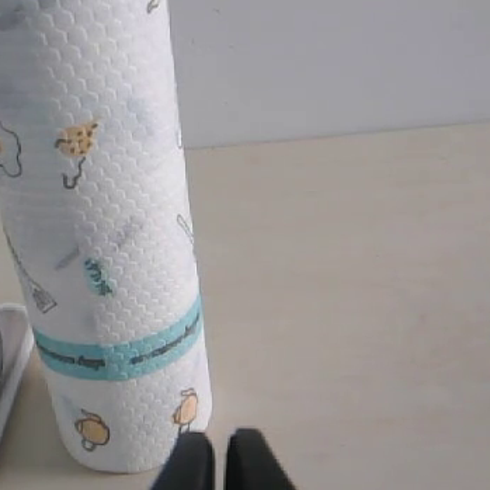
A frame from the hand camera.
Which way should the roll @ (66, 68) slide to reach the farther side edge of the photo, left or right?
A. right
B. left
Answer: A
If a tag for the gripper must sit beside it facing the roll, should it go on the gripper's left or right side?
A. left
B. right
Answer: A
